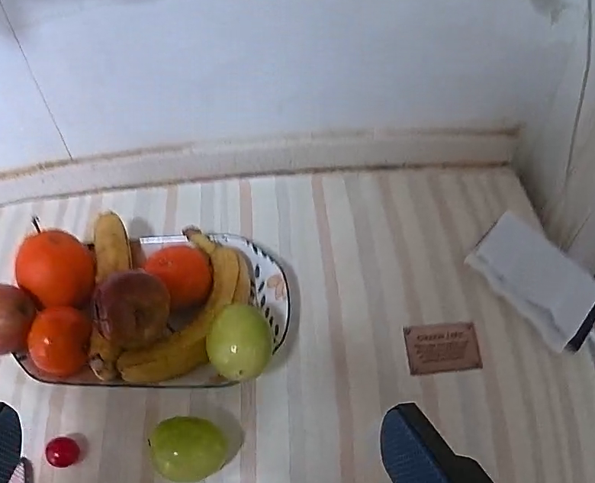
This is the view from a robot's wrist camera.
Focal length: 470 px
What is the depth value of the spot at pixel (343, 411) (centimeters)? 38.6 cm.
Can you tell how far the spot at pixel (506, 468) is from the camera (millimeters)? 354 mm.
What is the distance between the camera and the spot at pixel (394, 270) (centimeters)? 47.5 cm.
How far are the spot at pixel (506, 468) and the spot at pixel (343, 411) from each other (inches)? 6.4 in.
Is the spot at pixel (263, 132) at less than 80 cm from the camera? Yes.
